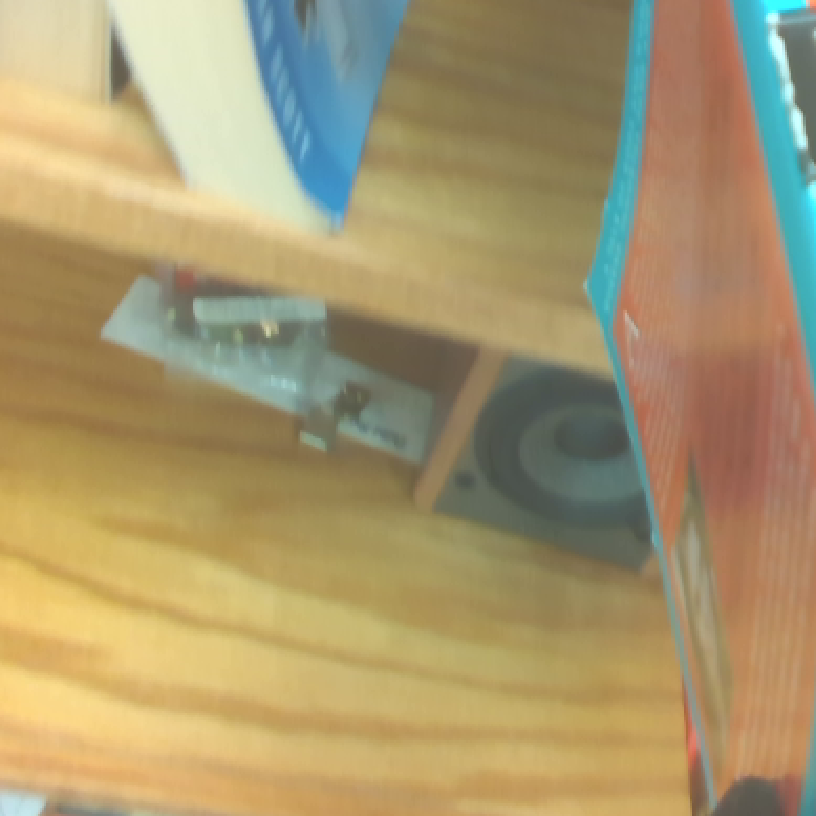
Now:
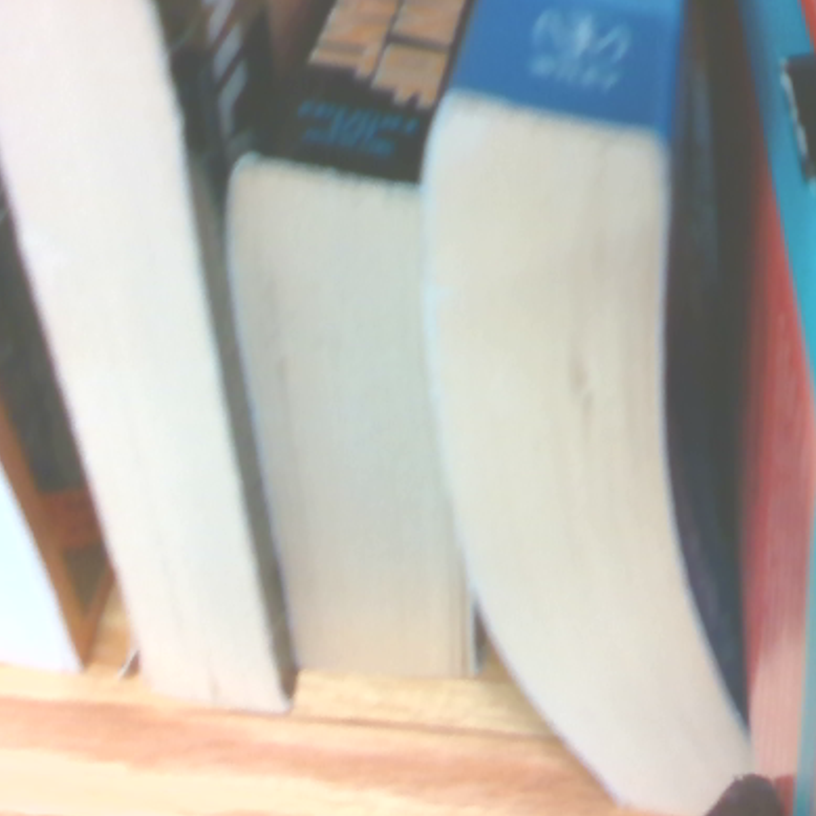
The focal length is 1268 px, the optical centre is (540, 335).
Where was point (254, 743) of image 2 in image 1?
out of view
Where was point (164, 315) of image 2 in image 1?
out of view
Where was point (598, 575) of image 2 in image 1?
out of view
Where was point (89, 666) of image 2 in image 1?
out of view
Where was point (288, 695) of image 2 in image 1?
out of view
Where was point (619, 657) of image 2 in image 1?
[193, 43]
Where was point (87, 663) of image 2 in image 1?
out of view
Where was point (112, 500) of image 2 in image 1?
out of view
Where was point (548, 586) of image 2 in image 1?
out of view
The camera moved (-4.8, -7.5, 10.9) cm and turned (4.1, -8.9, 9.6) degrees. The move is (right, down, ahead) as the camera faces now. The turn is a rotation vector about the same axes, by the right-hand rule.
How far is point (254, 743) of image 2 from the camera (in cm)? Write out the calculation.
Same point in image 1: out of view, so can't triangulate
Estimated depth: about 19.7 cm
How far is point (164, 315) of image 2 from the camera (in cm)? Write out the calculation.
Same point in image 1: out of view, so can't triangulate
Estimated depth: about 14.8 cm
